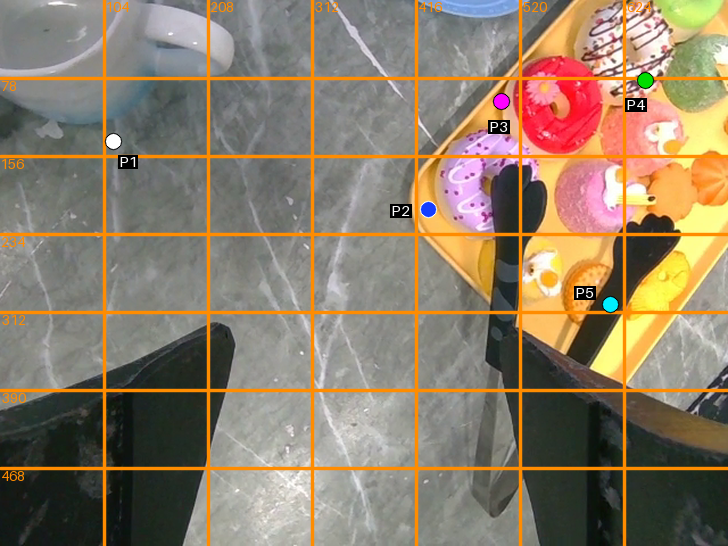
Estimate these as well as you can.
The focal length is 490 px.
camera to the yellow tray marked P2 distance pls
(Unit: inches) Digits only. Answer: 12.9
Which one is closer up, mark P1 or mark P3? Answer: mark P1
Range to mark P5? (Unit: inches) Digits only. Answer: 13.1
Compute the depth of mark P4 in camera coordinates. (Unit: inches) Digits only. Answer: 12.9
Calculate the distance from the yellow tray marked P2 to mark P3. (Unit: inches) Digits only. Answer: 3.6
